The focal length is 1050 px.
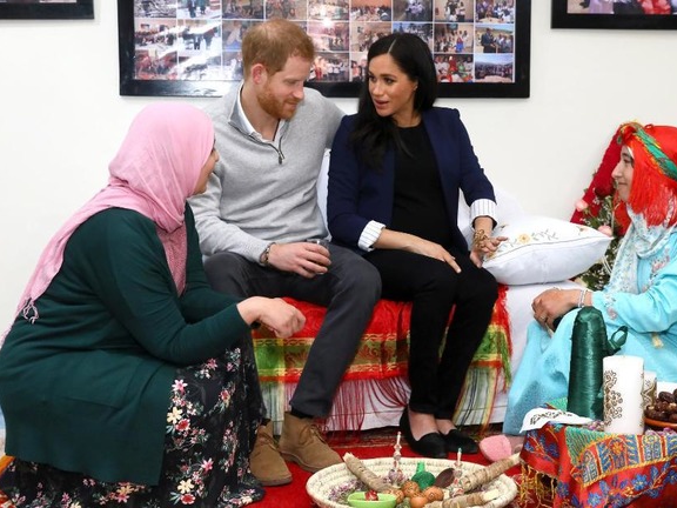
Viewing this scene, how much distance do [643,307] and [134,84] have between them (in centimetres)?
201

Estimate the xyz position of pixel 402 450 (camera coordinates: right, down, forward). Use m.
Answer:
(0.19, 0.59, 3.15)

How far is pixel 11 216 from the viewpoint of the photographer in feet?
12.5

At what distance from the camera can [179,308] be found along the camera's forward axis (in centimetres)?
259

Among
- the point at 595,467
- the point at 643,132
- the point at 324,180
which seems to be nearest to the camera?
the point at 595,467

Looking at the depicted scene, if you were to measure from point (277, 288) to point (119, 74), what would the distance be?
1117 millimetres

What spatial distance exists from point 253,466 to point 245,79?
127cm

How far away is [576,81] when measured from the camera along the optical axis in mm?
4002

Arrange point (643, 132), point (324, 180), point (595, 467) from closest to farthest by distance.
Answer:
point (595, 467)
point (643, 132)
point (324, 180)

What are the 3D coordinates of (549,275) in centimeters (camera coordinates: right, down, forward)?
(68, 7, 337)

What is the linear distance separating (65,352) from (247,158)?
43.7 inches

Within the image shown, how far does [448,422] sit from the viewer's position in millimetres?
3169

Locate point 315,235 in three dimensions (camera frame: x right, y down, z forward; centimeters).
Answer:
(-8, -6, 347)

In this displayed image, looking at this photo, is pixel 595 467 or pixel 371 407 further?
pixel 371 407

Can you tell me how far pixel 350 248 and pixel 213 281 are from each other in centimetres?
49

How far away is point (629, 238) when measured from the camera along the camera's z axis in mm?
3036

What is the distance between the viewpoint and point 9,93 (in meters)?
3.77

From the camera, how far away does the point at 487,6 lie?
392 centimetres

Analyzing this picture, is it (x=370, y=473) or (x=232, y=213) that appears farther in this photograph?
(x=232, y=213)

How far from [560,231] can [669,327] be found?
0.71 m

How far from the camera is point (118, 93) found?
3.82 meters

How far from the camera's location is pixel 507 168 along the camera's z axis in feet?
13.2
